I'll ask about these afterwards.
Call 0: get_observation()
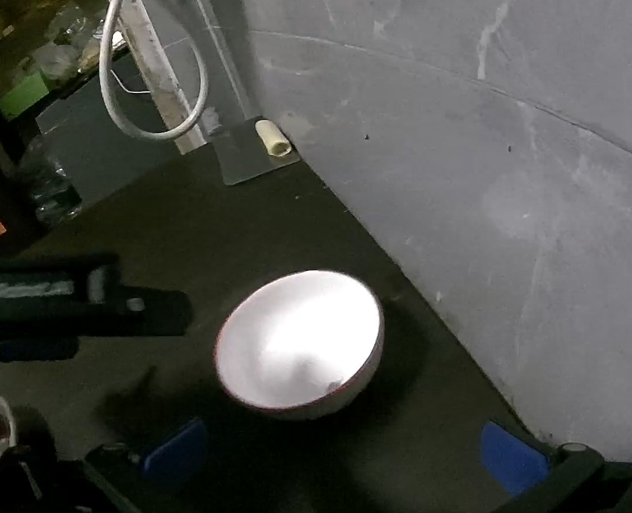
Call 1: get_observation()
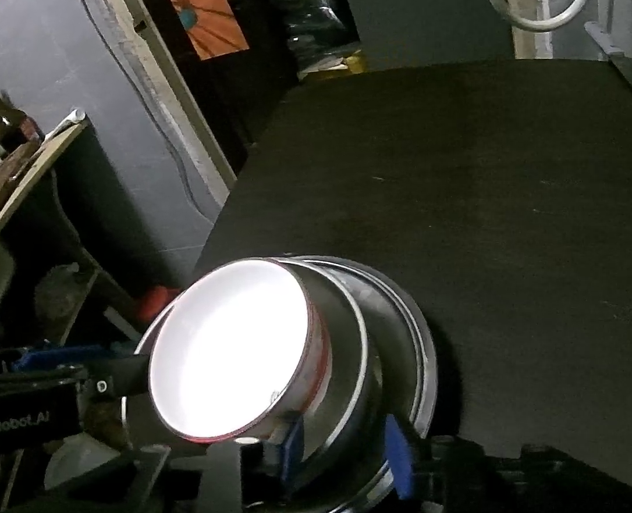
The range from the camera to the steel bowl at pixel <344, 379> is 15.9 cm.
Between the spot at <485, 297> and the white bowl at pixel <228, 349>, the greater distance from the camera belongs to the spot at <485, 297>.
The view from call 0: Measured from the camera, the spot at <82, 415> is 26.5 cm away.
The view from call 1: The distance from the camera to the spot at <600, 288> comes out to 21.8 cm.
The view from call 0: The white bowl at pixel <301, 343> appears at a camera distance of 22.8 cm.
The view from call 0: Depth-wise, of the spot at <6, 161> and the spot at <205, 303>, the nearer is the spot at <205, 303>.
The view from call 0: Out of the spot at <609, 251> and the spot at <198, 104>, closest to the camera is the spot at <609, 251>.
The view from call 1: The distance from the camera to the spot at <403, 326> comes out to 19.1 cm.
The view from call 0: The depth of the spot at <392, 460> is 18.1 cm.
